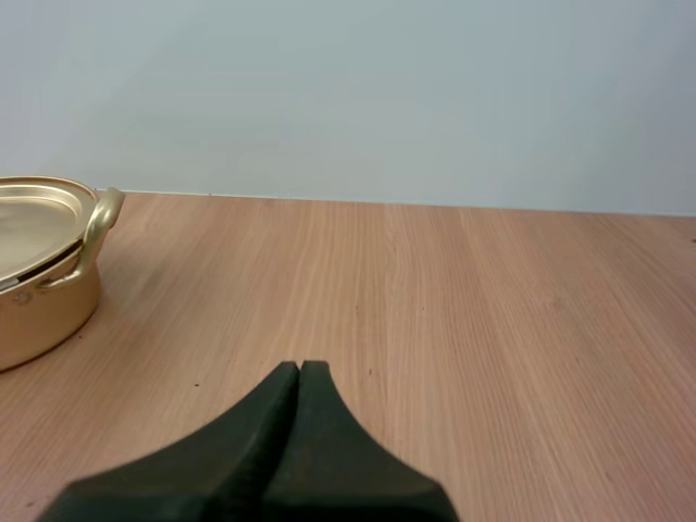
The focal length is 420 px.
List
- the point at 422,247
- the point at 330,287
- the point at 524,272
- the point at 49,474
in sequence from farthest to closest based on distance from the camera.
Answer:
the point at 422,247 > the point at 524,272 > the point at 330,287 > the point at 49,474

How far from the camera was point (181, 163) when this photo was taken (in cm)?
46.8

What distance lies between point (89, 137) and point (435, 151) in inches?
14.76

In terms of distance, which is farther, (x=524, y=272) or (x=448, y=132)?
(x=448, y=132)

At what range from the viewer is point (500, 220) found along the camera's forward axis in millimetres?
454

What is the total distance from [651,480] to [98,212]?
0.36 m

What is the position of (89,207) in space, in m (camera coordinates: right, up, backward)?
(-0.189, 0.042, -0.302)

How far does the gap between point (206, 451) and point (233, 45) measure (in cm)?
41.8

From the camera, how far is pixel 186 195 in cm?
48.8

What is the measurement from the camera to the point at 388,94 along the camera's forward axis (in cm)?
41.5

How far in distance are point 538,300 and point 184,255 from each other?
1.031 feet

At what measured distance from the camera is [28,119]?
1.464 feet

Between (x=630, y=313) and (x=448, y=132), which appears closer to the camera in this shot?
(x=630, y=313)

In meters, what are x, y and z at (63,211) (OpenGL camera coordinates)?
(-0.211, 0.040, -0.307)

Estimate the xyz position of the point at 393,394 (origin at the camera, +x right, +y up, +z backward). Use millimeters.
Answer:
(27, -81, -266)

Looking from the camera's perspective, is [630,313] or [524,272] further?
[524,272]

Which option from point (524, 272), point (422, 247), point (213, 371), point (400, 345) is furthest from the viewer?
point (422, 247)

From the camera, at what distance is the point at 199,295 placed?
1.123ft

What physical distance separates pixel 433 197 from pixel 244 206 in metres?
0.21

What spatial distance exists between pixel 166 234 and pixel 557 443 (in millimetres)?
374

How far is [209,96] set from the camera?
16.70 inches

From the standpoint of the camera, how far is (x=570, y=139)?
43.2 cm

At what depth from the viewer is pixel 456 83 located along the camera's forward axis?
40.6 centimetres
